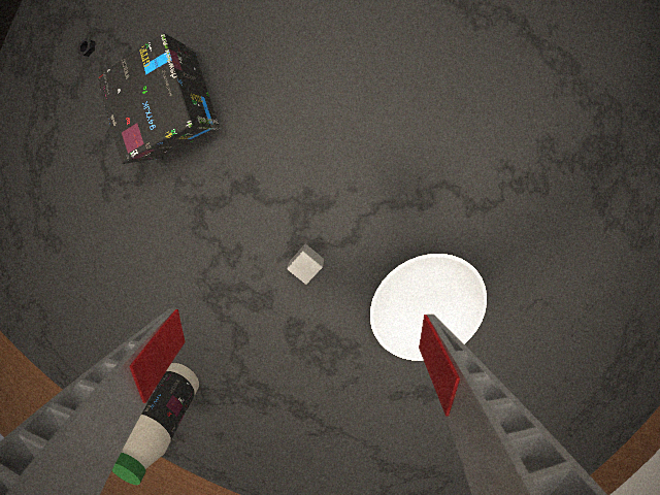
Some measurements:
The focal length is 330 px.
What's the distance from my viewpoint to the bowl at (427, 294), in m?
0.269 meters
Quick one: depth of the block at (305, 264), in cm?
24.7 centimeters
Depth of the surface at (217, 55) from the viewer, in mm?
218 millimeters
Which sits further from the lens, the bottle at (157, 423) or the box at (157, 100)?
The bottle
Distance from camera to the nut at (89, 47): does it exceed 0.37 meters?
No
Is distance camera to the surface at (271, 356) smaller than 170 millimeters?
No
